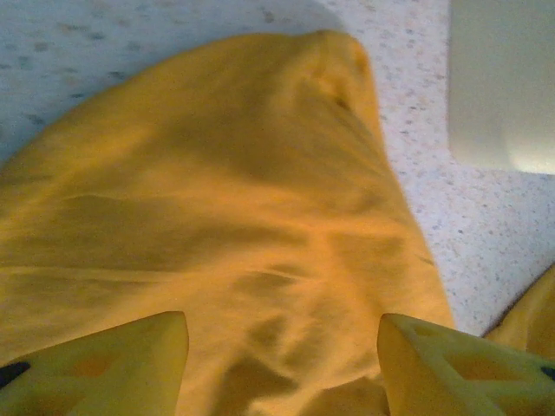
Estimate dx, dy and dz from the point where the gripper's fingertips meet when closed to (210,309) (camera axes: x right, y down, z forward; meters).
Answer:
(-0.028, 0.007, 0.042)

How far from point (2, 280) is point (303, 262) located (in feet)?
0.354

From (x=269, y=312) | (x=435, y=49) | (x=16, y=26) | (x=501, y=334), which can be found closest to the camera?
(x=16, y=26)

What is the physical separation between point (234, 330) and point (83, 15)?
0.124m

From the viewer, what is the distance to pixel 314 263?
154 mm

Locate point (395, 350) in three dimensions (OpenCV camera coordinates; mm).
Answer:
(28, 34, 80)

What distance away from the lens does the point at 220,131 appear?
0.402 ft

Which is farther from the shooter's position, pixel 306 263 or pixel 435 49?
pixel 435 49

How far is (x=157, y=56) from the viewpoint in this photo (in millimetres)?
112

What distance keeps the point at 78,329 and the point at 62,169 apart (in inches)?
2.08

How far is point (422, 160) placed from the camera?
0.191 meters

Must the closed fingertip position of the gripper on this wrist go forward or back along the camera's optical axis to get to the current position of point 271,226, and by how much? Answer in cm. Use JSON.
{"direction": "forward", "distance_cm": 4.6}

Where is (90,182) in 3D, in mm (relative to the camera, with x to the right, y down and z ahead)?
(-59, -8, 106)

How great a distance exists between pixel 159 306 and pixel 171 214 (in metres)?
0.034

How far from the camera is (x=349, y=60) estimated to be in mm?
141

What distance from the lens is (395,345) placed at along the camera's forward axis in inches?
3.18

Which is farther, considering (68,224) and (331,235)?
(331,235)

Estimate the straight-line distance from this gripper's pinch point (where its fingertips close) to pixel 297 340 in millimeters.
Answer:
72

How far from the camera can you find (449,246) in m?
0.217

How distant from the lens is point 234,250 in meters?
0.136

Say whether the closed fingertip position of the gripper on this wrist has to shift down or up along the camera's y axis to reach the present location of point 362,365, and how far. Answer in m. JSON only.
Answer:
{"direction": "down", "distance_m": 0.049}

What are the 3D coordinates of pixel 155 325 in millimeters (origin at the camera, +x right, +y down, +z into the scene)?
(-29, 28, 80)

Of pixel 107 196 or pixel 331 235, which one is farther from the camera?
pixel 331 235

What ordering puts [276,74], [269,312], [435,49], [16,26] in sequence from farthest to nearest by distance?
[435,49] > [269,312] > [276,74] > [16,26]

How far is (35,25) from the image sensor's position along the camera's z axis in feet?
0.311

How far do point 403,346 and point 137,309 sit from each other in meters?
0.090

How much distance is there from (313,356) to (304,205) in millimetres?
77
